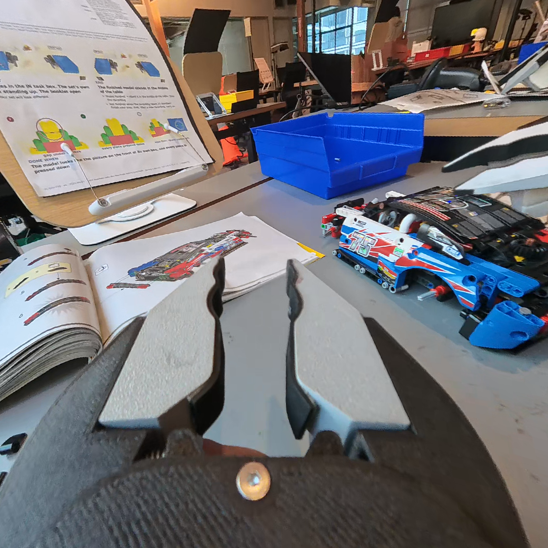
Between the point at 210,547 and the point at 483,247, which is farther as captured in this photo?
the point at 483,247

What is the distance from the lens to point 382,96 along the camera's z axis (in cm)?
104.9

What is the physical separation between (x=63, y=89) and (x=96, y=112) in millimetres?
45

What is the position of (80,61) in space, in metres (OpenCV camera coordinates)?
(-0.290, -0.315, 0.411)

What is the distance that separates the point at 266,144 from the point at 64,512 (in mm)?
654

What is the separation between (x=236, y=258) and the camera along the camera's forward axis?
0.341 m

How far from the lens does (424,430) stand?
0.062 m

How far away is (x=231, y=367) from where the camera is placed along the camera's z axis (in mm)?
218

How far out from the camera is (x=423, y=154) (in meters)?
0.651

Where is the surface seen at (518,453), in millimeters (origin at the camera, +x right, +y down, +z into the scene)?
(132, 98, 156)

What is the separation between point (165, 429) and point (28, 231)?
7.686 feet

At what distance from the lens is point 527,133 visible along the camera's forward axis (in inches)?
10.90

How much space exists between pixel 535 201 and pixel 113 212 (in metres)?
0.487

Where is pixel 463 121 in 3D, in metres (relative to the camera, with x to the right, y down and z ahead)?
(0.348, -0.281, 0.556)

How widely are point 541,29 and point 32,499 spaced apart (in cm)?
315.5

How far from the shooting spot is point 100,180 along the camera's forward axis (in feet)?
1.290

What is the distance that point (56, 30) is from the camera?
40.2cm

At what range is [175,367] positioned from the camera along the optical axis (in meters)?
0.073

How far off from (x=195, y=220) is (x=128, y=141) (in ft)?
0.507

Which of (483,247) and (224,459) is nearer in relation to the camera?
(224,459)
